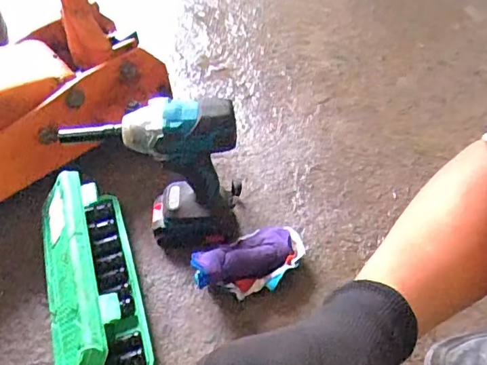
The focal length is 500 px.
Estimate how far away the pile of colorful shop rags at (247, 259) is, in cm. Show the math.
Edge pixels: (196, 284), (305, 246)
Actual size across the line of sight ≈ 15.5 cm
Size in the image = √((305 − 196)² + (284 − 246)²) = 115 px
Distance = focal length × actual size / size in the image = 500 × 15.5 / 115 = 67.4 cm
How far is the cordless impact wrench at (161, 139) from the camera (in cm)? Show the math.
Edge pixels: (56, 135), (236, 135)
Actual size across the line of sight ≈ 23.3 cm
Size in the image = 236 − 56 = 180 px
Distance = focal length × actual size / size in the image = 500 × 23.3 / 180 = 64.7 cm
